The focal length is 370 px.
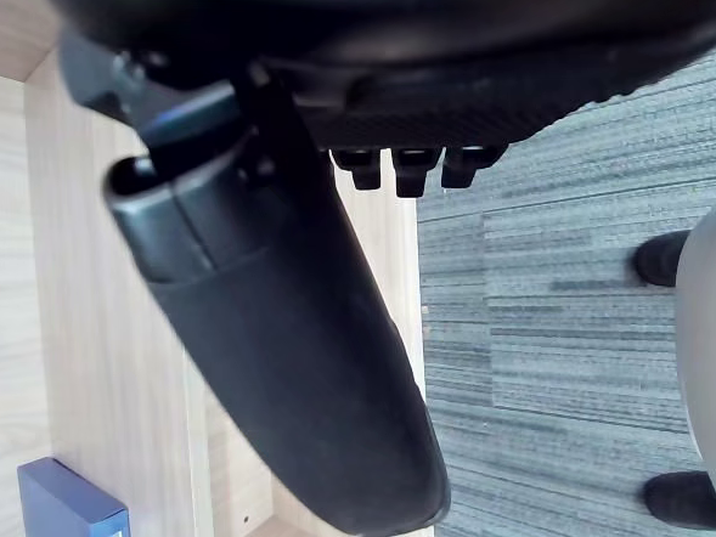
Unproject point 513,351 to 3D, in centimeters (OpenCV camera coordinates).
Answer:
(24.8, 13.2, 58.7)

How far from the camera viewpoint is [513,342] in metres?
0.586

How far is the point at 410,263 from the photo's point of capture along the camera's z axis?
0.658 meters

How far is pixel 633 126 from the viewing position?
49.5cm

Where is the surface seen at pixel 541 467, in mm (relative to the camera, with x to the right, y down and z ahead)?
(285, 308, 572)

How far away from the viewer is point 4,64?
0.421 meters

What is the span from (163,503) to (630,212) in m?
0.634

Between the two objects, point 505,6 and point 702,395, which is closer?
point 505,6

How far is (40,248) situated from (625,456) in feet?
2.737

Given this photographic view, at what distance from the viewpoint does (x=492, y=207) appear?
596 mm

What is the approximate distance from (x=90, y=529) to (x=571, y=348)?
24.29 inches

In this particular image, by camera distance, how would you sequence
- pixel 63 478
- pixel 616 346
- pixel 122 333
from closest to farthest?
pixel 122 333, pixel 63 478, pixel 616 346

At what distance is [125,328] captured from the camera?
13.60 inches

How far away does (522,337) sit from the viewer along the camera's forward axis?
0.579 metres

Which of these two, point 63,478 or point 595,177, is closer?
point 63,478

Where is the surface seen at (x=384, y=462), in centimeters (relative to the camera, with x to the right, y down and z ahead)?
(0.5, 3.3, 6.3)

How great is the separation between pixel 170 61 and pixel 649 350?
624 mm

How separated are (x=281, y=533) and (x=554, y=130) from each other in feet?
2.871

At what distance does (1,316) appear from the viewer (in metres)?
0.456

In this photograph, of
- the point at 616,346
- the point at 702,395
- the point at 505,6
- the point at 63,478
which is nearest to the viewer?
the point at 505,6

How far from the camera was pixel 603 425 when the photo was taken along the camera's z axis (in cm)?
52.4

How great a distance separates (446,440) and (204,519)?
459 mm

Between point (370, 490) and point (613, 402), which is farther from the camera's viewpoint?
point (613, 402)
